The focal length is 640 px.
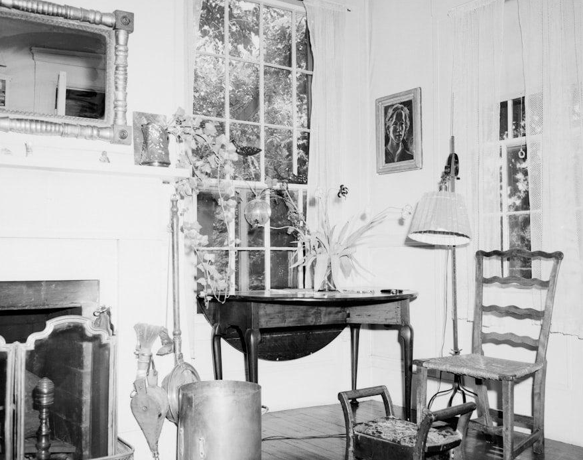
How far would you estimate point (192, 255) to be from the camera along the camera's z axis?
388 cm

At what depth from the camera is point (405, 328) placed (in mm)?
3630

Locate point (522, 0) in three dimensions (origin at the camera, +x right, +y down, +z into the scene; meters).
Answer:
(1.31, -1.30, 3.64)

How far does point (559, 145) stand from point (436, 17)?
132 centimetres

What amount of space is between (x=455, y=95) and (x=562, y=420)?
1984 mm

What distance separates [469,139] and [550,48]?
0.69 meters

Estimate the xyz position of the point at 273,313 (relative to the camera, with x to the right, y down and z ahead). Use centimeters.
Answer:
(-9, 44, 337)

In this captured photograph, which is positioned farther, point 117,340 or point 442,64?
point 442,64

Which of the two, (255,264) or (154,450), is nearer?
(154,450)

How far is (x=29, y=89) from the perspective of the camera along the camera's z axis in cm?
277

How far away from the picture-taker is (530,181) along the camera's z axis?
3534 mm

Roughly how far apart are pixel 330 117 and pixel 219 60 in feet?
2.77

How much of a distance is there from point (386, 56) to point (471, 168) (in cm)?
118

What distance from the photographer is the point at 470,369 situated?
296 cm

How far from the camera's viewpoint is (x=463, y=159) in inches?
155

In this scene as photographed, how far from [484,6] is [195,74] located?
6.00ft

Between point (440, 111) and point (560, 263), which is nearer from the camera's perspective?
point (560, 263)

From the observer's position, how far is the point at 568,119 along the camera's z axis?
133 inches

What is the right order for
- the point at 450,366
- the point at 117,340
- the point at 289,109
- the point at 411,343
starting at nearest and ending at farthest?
1. the point at 117,340
2. the point at 450,366
3. the point at 411,343
4. the point at 289,109

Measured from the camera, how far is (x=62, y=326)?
8.08 feet

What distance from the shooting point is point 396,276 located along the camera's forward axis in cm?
439

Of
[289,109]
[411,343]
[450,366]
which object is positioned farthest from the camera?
[289,109]

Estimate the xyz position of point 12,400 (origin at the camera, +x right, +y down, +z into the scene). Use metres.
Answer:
(-1.00, 0.61, 2.33)
